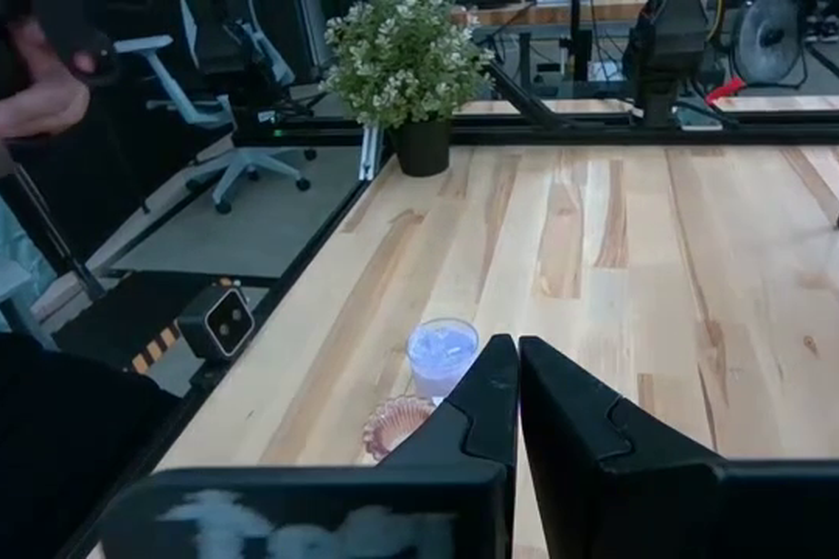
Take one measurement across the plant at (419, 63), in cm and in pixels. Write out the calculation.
Actual span: about 16.5 cm
Endpoints: (337, 63), (485, 63)
Span in pixels = 485 - 337 = 148 px
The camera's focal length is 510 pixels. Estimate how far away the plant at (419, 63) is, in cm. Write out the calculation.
Distance from the camera = focal length * actual span / span in pixels = 510 * 16.5 / 148 = 56.9 cm
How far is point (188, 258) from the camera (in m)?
2.109
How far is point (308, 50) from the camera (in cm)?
332.5
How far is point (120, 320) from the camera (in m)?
1.804
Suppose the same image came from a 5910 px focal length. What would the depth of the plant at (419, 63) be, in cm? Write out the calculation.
Distance from the camera = focal length * actual span / span in pixels = 5910 * 16.5 / 148 = 658.9 cm
